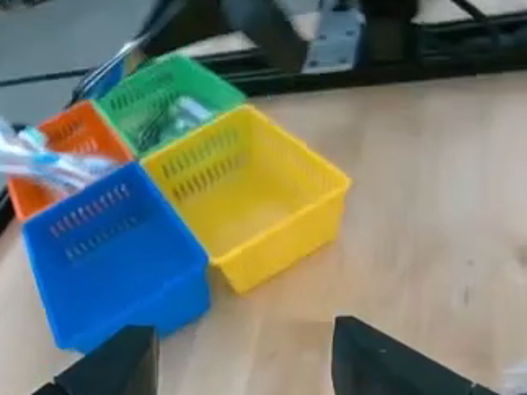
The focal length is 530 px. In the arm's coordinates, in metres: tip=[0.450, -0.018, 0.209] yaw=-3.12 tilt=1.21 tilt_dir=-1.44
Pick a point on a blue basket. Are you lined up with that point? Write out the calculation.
Blue basket: pixel (118, 258)
Where the gripper would land if it went straight down: below the image
Offset right in the image ≈ -0.136 m
Offset up in the image ≈ 0.263 m
Image right, in the arm's axes = (cos(yaw), sin(yaw)) = (cos(-3.12), sin(-3.12)) = (-1.000, -0.022)
Image up, in the arm's axes = (-sin(yaw), cos(yaw)) = (0.022, -1.000)
Move = offset right × image right + offset up × image up = -0.136 × (-1.000, -0.022) + 0.263 × (0.022, -1.000) = (0.142, -0.260) m
New position = tip + move = (0.450, -0.018) + (0.142, -0.260) = (0.592, -0.278) m
Length of the move = √(0.142² + (-0.260)²) = 0.296 m
Lined up (within 0.02 m)? 0.296 ≥ 0.02, so no
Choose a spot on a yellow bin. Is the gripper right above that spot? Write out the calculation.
Yellow bin: pixel (252, 188)
Where the gripper would land if it went straight down: below the image
Offset right in the image ≈ -0.013 m
Offset up in the image ≈ 0.317 m
Image right, in the arm's axes = (cos(yaw), sin(yaw)) = (cos(-3.12), sin(-3.12)) = (-1.000, -0.022)
Image up, in the arm's axes = (-sin(yaw), cos(yaw)) = (0.022, -1.000)
Move = offset right × image right + offset up × image up = -0.013 × (-1.000, -0.022) + 0.317 × (0.022, -1.000) = (0.020, -0.317) m
New position = tip + move = (0.450, -0.018) + (0.020, -0.317) = (0.470, -0.335) m
Length of the move = √(0.020² + (-0.317)²) = 0.318 m
Lined up (within 0.02 m)? 0.318 ≥ 0.02, so no
